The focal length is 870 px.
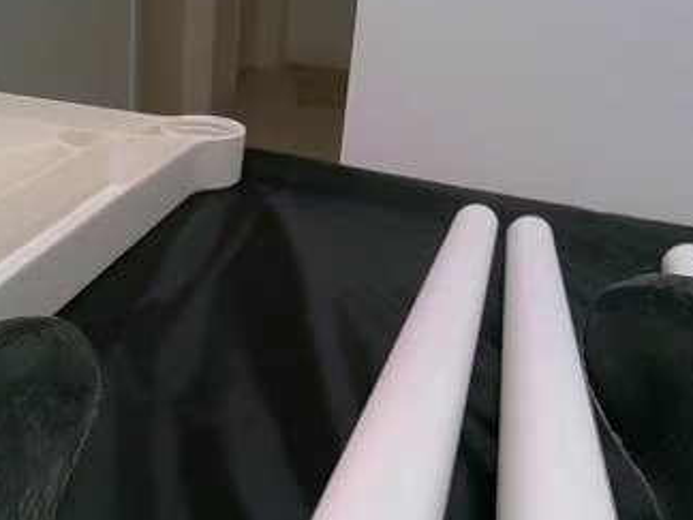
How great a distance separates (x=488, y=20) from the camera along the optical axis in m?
0.584

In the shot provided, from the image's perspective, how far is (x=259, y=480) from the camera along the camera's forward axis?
0.272 meters

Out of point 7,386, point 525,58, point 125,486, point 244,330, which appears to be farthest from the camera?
point 525,58

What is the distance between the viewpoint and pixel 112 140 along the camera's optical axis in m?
0.459

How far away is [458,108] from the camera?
0.607 metres

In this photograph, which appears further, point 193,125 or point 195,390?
point 193,125

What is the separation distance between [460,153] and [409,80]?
0.203 ft

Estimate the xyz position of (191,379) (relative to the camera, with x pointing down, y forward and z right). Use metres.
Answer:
(0.045, 0.325, -0.059)

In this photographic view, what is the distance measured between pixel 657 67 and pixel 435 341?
1.089ft

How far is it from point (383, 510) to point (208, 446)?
0.289 ft

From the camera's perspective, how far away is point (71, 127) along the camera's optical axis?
0.459m

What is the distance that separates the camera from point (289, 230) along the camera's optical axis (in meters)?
0.461

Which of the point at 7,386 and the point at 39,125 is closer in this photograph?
the point at 7,386

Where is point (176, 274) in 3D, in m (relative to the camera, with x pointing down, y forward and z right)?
(0.007, 0.407, -0.081)

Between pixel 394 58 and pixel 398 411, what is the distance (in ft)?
1.276

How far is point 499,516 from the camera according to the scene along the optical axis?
242 mm

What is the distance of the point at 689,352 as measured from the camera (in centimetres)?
8.2

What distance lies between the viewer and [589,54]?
1.883 ft

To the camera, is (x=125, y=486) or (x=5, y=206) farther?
(x=5, y=206)

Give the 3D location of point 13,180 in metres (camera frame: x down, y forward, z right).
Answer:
(-0.040, 0.423, -0.167)

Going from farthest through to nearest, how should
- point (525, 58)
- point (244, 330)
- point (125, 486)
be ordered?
1. point (525, 58)
2. point (244, 330)
3. point (125, 486)

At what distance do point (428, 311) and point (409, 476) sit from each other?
0.117 meters
